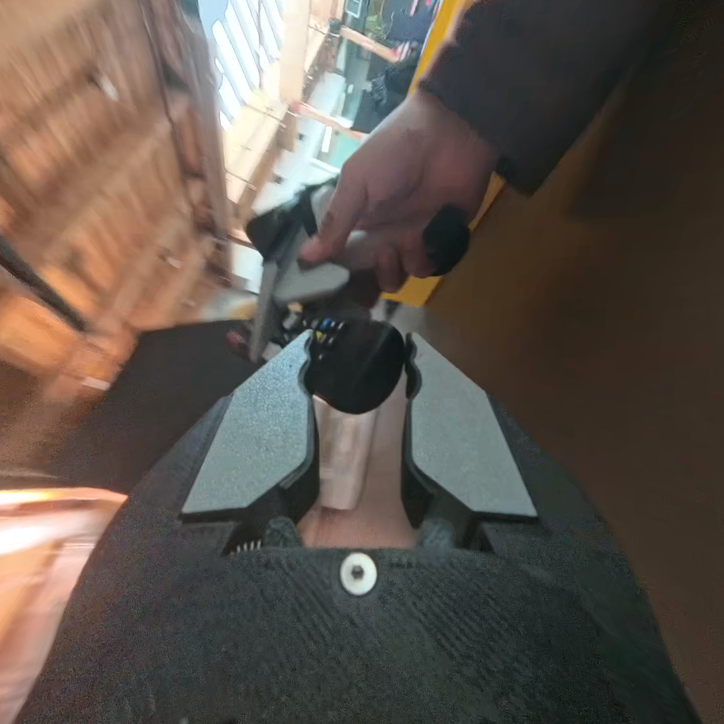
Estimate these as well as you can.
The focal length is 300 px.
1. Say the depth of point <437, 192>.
Roughly 191 millimeters
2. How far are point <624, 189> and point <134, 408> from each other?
Roughly 615 millimeters
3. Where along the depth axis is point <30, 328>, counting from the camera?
Roughly 3038 millimeters
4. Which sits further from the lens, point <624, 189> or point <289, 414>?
Point <624, 189>
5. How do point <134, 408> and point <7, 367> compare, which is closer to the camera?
Point <134, 408>
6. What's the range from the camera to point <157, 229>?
Roughly 4430 millimeters
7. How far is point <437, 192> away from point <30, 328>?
Roughly 4411 millimeters
